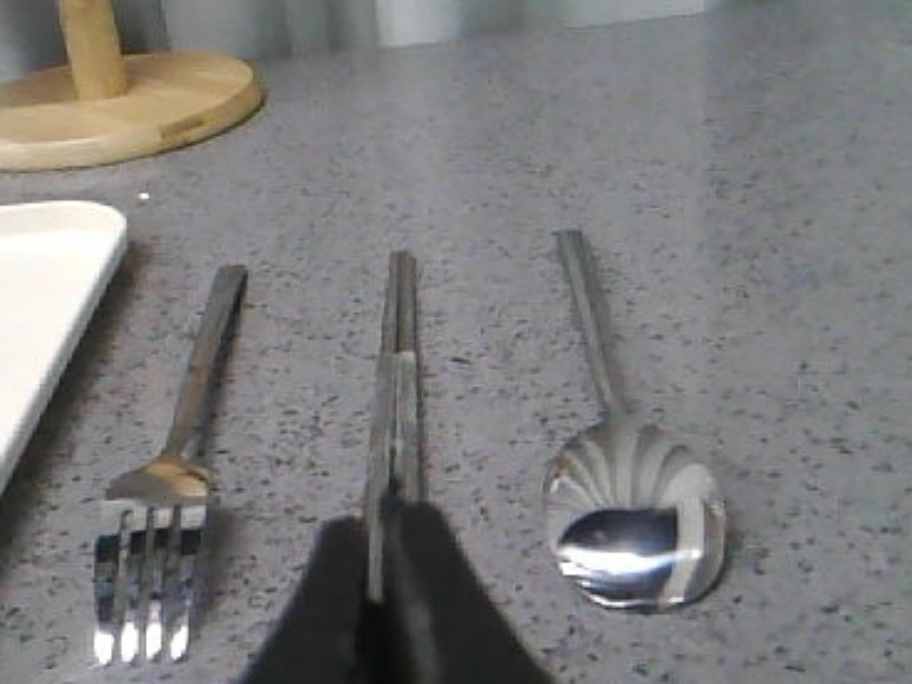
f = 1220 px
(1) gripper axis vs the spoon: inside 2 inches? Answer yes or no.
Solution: no
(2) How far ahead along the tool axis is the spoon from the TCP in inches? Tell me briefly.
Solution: Roughly 4.7 inches ahead of the tips.
